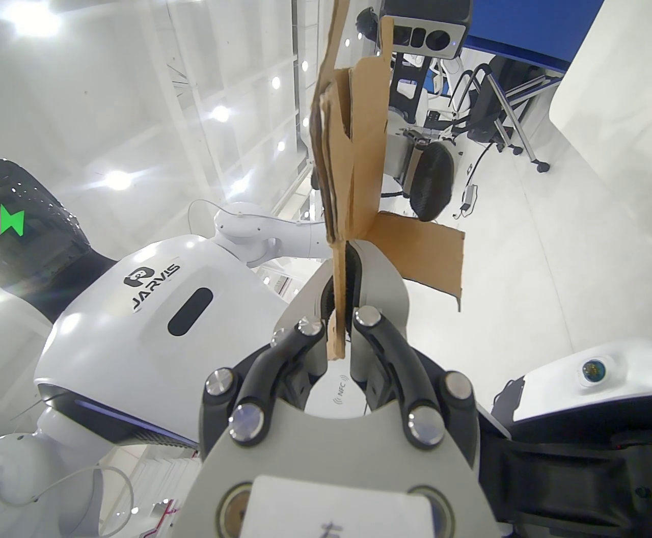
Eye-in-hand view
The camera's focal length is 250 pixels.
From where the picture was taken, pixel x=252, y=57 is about 4.32 metres away.
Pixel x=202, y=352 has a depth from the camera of 0.30 metres.
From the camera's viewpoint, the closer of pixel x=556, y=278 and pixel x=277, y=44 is pixel x=556, y=278.
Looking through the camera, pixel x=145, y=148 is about 3.72 metres away.
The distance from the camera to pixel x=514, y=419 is 0.66 metres.
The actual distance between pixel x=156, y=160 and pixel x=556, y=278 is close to 5.15 metres.
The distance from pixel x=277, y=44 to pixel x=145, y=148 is 3.25 metres.
